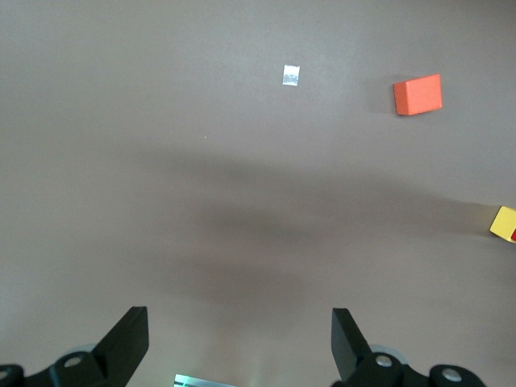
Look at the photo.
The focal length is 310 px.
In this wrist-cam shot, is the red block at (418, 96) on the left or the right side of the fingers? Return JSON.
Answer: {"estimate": "right"}
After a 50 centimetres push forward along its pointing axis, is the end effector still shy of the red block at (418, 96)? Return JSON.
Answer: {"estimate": false}
